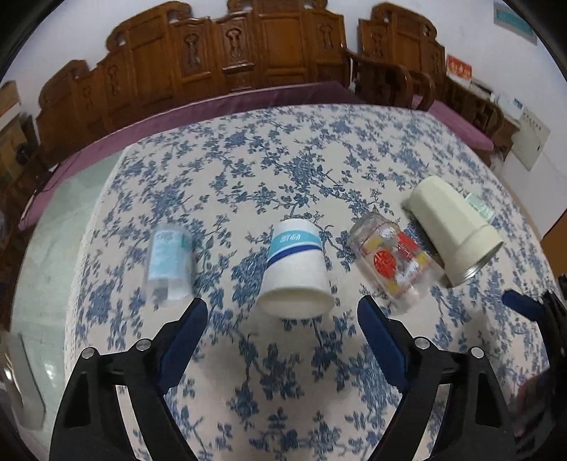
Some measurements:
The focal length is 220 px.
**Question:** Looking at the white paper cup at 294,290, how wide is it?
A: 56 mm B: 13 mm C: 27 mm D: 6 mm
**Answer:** A

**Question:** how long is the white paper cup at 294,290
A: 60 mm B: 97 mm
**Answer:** B

